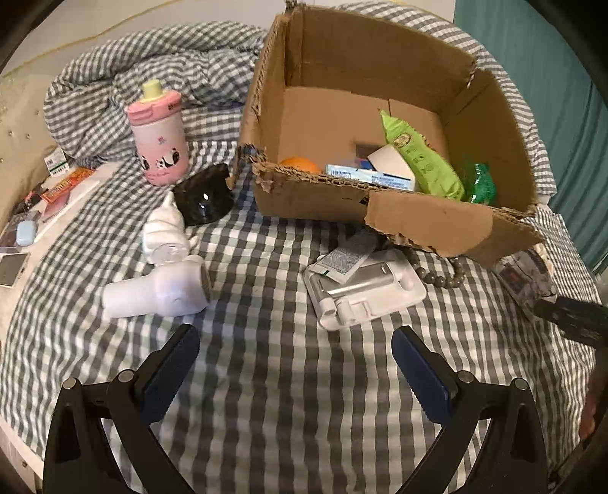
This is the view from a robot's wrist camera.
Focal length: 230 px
Is the flat carton @ (371, 177) nearer to the camera than the black pouch @ (205, 196), or the other way round?
1: the flat carton
2: the black pouch
1
Let me know whether the white tray @ (369, 294) is farther from the camera than 10 cm.
1: No
2: Yes
2
the white hair dryer @ (156, 291) further than 30 cm from cam
1: Yes
2: No
2
I want to know how far the pink bottle @ (160, 143) is from the camera.
1: 12.8 cm
2: 25.7 cm
2
In this image, which is closer: the cardboard box @ (448, 224) or the green packet @ (418, 160)?
1: the cardboard box
2: the green packet
1
How far does the checked bed @ (274, 410) lie from the point of view of this shot?
1: 13.2 cm
2: 3.1 cm
3: 8.2 cm
4: 5.1 cm
1
Can you tell me whether point (199, 260) or point (215, 391) is closer to the camera?
1: point (215, 391)
2: point (199, 260)
1
